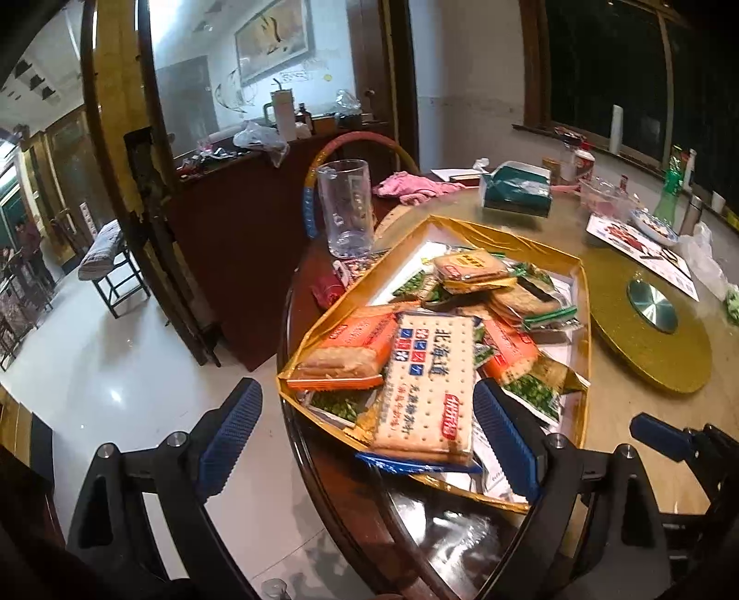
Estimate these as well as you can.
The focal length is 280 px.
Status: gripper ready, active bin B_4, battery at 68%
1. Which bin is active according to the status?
The active bin is B_4.
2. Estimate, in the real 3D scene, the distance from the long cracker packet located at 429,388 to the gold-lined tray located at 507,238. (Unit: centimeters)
About 27.1 centimeters.
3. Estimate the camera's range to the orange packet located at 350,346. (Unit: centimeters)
About 19.9 centimeters.
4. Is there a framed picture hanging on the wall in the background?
Yes, a framed picture hangs on the wall at the back.
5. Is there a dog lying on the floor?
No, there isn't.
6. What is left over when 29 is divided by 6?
The remainder is 5, because 6 times 4 is 24.
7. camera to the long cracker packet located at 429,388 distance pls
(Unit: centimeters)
About 16.1 centimeters.
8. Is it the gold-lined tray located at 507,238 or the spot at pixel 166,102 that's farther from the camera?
The spot at pixel 166,102.
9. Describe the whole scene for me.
A gold-edged tray full of packaged snacks sits on a round table, with dark gripper fingers in front of it. Behind it on the table are a clear plastic jug or cup, a dark green box, a green bottle and other clutter. The room has a shiny pale floor, wooden trim and dark windows.
